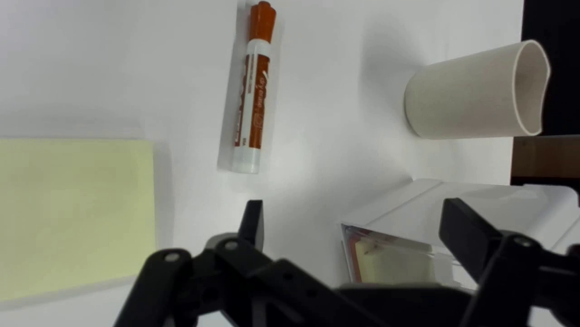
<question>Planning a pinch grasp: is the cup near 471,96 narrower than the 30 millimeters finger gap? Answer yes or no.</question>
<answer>No</answer>
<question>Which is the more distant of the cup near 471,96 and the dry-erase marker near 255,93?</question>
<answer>The cup</answer>
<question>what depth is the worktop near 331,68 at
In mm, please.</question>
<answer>282 millimeters</answer>
